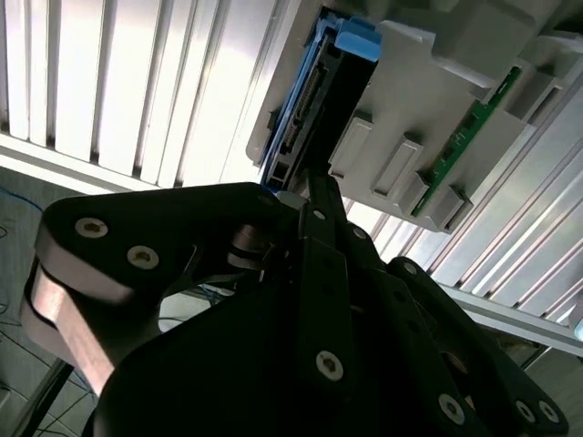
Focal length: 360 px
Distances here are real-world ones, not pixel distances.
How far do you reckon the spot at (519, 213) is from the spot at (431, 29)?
Around 25.4 cm
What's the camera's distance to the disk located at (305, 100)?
Around 14.8 cm
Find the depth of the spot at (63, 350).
Around 8.5 cm
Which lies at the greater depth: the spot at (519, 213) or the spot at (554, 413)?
The spot at (519, 213)
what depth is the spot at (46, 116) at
Around 31.4 cm
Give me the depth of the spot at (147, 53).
Around 28.4 cm
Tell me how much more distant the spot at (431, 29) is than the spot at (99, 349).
Around 9.5 cm
